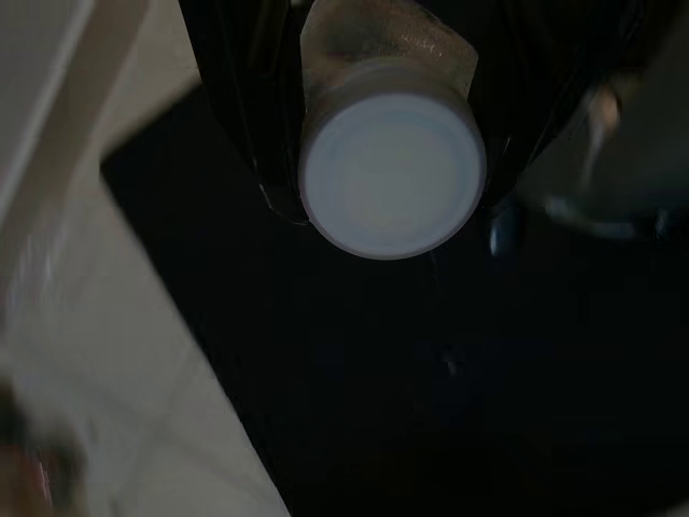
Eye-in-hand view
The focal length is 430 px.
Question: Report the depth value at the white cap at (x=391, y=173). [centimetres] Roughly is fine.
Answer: 8cm

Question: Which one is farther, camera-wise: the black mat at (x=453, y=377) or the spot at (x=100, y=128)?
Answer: the spot at (x=100, y=128)

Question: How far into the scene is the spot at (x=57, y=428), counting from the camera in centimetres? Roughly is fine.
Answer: 80cm

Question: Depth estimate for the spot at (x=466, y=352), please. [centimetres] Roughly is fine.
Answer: 64cm

